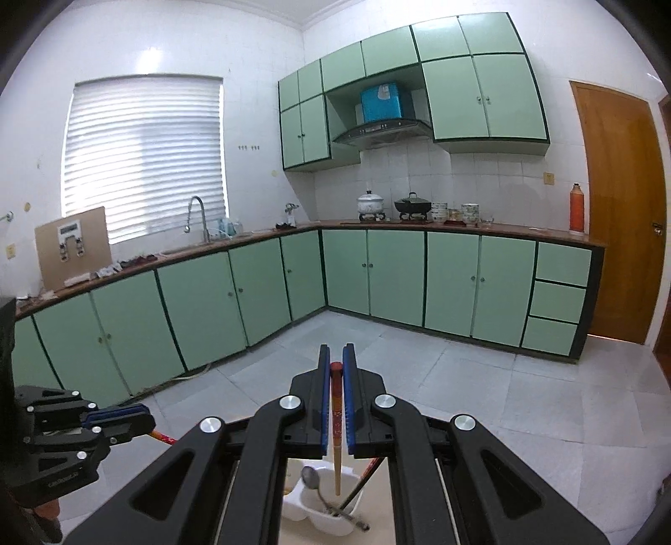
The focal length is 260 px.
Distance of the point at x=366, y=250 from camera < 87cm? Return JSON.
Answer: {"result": false}
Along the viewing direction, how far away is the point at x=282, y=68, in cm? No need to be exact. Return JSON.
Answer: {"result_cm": 208}
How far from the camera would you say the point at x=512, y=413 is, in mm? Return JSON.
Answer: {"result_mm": 930}
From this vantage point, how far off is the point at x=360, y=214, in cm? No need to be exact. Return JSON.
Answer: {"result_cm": 213}
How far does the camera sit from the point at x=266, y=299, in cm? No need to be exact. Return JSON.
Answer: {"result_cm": 183}
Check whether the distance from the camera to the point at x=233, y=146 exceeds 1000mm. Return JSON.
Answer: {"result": true}
